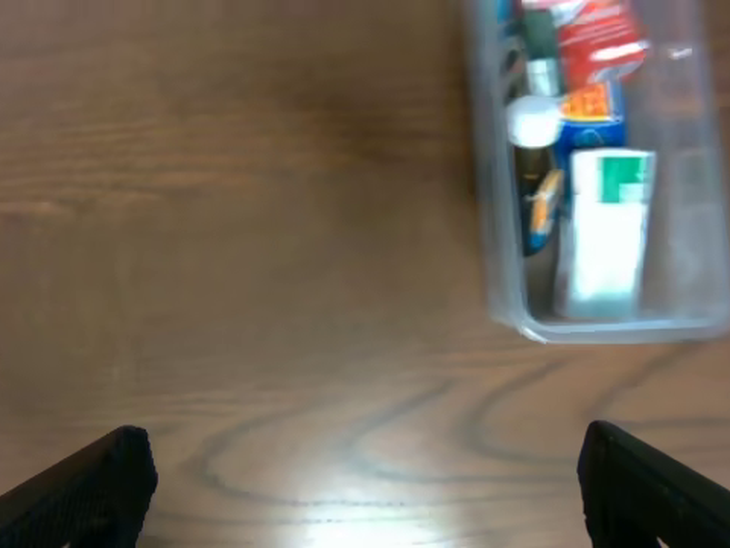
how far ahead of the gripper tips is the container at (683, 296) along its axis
10.6 in

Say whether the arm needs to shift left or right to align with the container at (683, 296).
Right

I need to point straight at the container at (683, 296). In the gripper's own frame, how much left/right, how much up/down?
Right: 10.1 in, down: 4.4 in

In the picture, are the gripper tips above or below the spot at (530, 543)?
Above

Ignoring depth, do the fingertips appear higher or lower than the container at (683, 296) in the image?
Lower

